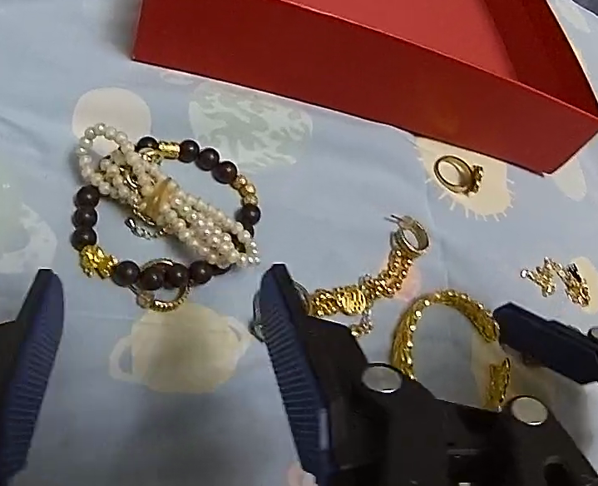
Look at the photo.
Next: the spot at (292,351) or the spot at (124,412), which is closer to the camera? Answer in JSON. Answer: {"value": "spot at (292,351)"}
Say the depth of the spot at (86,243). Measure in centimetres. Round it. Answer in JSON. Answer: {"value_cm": 15}
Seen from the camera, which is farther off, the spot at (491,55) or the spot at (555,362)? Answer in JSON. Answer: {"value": "spot at (491,55)"}
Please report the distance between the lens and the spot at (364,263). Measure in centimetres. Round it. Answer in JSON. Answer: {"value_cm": 20}
